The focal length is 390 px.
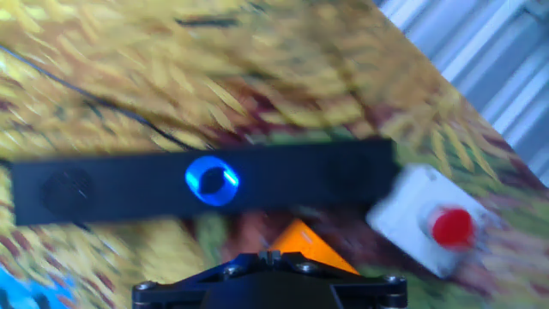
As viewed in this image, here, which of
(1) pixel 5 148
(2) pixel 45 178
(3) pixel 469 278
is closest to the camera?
(2) pixel 45 178

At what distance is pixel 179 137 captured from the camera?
0.38 meters

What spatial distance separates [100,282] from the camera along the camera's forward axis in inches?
14.53

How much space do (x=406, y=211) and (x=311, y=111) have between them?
132 millimetres

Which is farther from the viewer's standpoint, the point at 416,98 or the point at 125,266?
the point at 416,98

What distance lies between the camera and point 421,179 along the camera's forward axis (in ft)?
1.09

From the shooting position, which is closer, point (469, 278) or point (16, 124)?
point (16, 124)

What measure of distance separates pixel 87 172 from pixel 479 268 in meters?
0.39

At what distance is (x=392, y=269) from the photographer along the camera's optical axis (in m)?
0.40

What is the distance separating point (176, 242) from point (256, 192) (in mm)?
106

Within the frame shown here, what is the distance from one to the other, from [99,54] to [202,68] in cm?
9.7

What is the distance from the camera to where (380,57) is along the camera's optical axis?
15.70 inches

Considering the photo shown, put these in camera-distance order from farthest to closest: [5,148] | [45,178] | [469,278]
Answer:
[469,278], [5,148], [45,178]

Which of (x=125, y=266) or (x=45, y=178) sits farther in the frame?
(x=125, y=266)

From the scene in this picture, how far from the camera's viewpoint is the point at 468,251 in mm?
406

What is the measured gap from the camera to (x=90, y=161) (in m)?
0.32

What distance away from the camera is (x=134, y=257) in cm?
37.2

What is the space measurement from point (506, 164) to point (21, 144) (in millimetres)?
484

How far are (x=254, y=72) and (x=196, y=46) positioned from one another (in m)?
0.06

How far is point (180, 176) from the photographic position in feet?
1.06

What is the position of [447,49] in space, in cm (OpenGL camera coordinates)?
(17.8, 10.7, -40.8)

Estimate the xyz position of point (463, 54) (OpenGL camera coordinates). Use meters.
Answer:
(0.196, 0.102, -0.410)

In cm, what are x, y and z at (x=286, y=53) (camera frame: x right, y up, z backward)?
(0.9, 9.8, -38.8)
